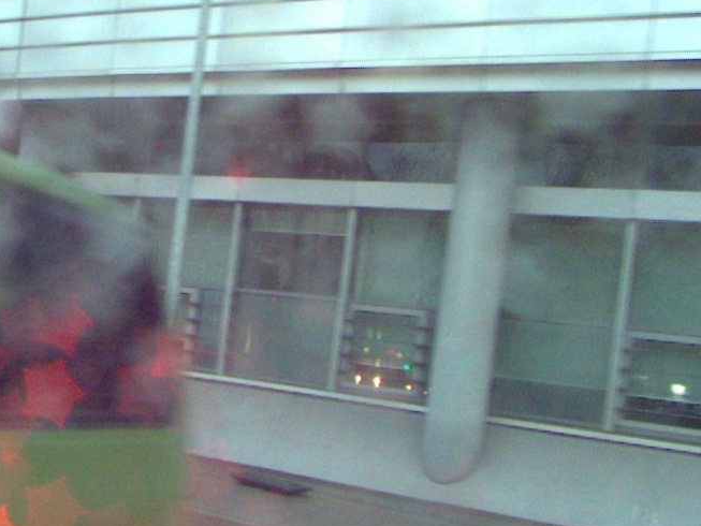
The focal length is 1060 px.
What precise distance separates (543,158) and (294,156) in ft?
9.62

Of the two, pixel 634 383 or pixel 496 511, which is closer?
pixel 496 511

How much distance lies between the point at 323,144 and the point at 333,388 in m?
2.90

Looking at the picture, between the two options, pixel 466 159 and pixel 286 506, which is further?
pixel 466 159

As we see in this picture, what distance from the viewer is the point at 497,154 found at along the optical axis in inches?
469

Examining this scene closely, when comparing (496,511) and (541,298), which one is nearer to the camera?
(496,511)

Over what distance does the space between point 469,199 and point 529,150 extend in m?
1.19

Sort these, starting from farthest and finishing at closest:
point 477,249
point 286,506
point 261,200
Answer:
point 261,200 > point 477,249 > point 286,506

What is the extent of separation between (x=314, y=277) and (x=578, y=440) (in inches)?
275

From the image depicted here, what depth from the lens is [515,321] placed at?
12.5 metres

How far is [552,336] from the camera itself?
40.8 feet

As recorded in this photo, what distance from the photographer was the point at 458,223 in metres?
12.0

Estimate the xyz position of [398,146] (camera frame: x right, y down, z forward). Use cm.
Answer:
(51, -131, 1321)

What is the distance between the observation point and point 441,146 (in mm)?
13032

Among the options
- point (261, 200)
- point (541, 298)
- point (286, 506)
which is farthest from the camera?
point (261, 200)

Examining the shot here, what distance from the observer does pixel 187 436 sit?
10.3 feet

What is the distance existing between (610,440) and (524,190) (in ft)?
8.91

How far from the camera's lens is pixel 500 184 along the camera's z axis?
11942 millimetres

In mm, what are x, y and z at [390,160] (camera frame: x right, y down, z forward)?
(409, -1156, 13203)

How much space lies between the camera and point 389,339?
13.2 m

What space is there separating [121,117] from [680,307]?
23.5 feet

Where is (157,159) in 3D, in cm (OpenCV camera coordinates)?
(-260, -136, 1428)

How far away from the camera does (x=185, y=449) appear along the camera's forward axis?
3103mm
